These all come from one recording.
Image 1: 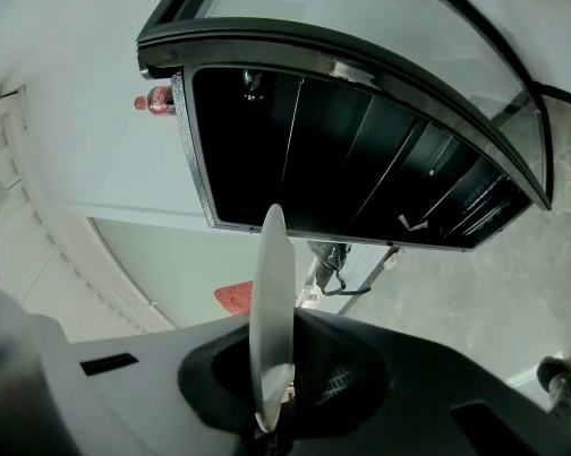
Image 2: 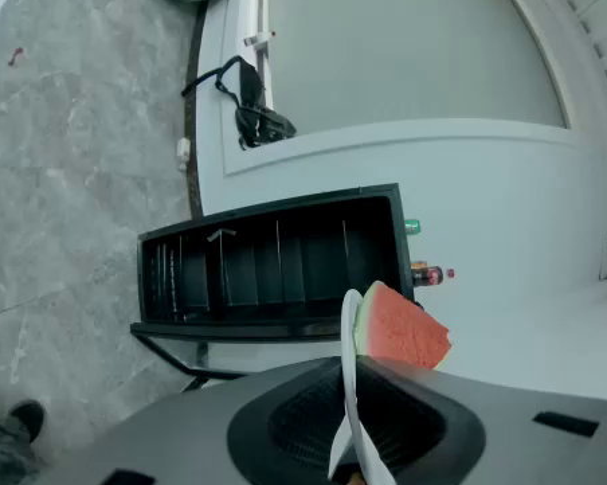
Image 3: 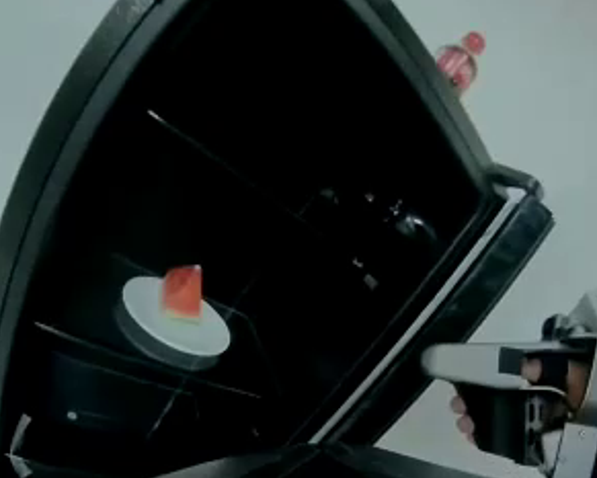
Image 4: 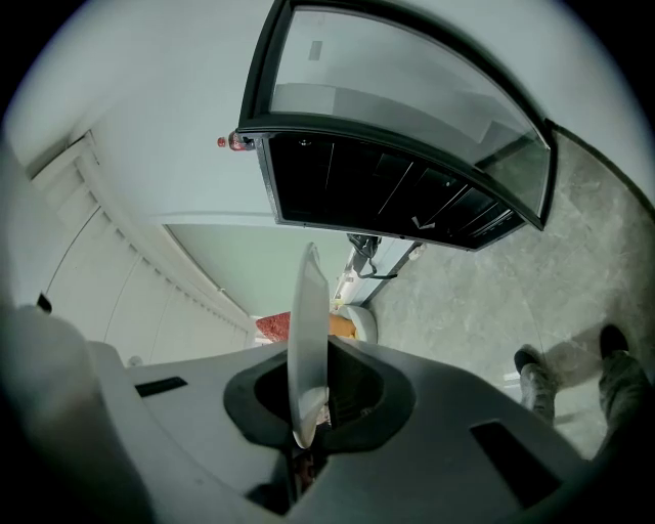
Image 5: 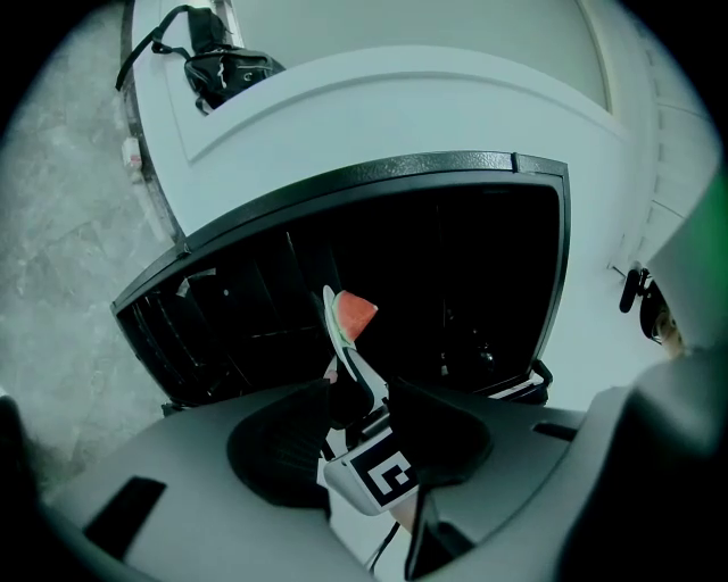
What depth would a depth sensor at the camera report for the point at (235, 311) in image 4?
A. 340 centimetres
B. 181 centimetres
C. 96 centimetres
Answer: A. 340 centimetres
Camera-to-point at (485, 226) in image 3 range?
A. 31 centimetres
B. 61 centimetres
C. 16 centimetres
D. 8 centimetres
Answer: A. 31 centimetres
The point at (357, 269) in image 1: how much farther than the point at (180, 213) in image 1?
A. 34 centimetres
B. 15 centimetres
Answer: A. 34 centimetres
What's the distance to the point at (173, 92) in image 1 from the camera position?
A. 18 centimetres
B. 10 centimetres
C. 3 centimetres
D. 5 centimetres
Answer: A. 18 centimetres
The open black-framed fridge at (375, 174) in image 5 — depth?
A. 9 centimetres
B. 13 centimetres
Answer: B. 13 centimetres
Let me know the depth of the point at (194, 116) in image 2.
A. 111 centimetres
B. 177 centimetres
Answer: A. 111 centimetres
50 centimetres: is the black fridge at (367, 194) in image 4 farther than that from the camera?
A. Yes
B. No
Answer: A. Yes
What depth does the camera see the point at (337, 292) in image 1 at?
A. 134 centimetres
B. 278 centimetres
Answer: A. 134 centimetres
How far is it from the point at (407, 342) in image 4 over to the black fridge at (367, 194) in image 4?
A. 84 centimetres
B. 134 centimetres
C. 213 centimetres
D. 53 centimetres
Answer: B. 134 centimetres
